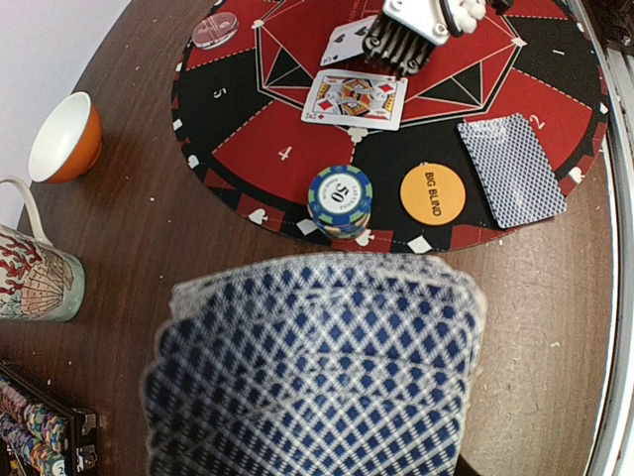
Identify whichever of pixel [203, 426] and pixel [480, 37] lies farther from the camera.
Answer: pixel [480, 37]
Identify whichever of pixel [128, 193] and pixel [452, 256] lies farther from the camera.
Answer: pixel [128, 193]
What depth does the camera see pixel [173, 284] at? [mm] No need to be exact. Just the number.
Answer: 262
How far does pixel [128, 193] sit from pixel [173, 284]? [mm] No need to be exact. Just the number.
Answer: 120
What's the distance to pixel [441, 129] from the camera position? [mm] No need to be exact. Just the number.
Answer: 247
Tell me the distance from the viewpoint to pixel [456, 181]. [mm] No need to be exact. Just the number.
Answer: 231
